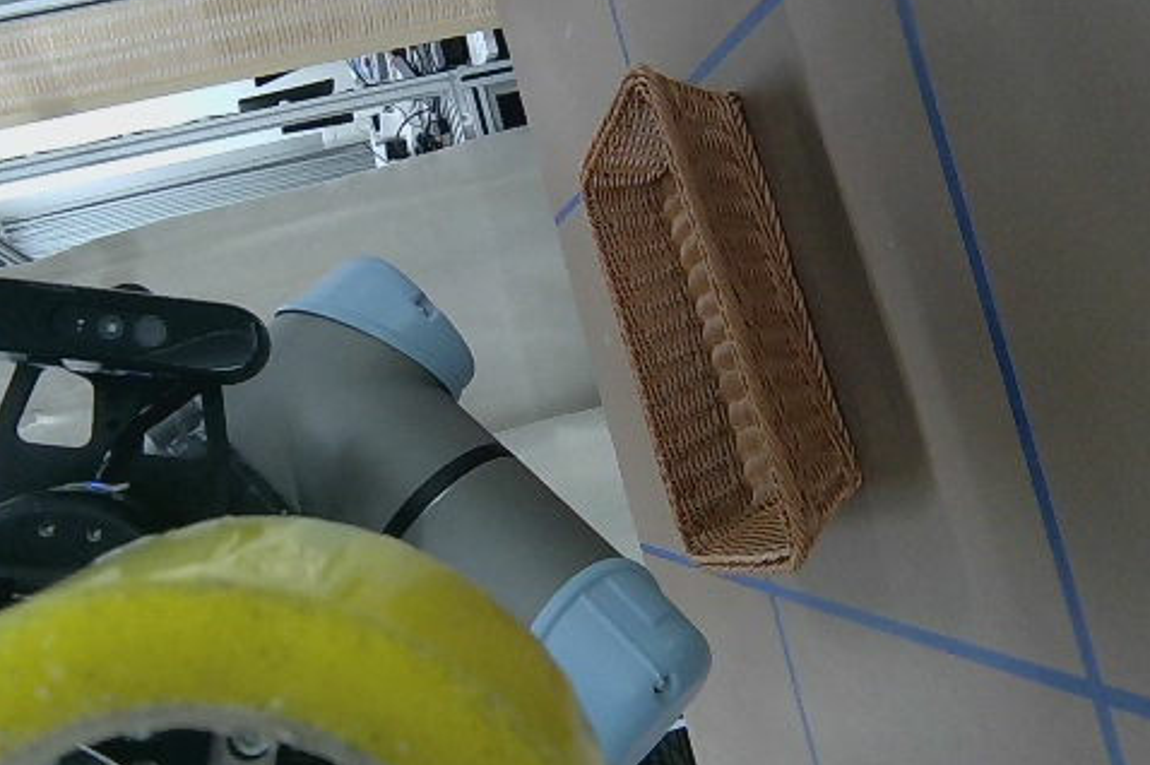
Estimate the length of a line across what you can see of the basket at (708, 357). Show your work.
Real size: about 32.8 cm
Opposite edges: (631, 73), (791, 567)
Apparent size = sqrt((791 - 631)^2 + (567 - 73)^2) = 519 px
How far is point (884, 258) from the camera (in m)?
0.606
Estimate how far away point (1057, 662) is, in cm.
54.2
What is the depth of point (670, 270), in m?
0.904
